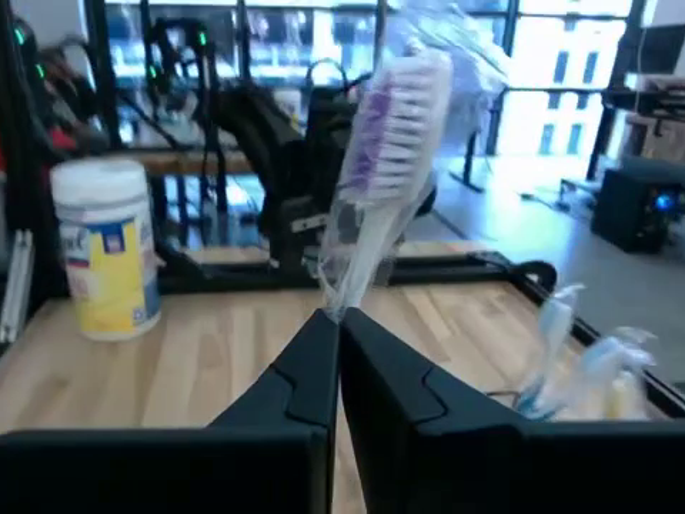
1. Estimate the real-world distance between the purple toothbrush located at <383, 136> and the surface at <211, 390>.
44.9cm
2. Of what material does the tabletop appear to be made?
Light-coloured wood
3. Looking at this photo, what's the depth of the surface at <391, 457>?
7.2cm
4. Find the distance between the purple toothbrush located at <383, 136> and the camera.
10.8cm
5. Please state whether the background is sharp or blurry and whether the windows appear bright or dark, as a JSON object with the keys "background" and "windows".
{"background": "blurry", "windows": "bright"}
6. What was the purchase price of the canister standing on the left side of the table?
The price of the canister cannot be determined from this photo.
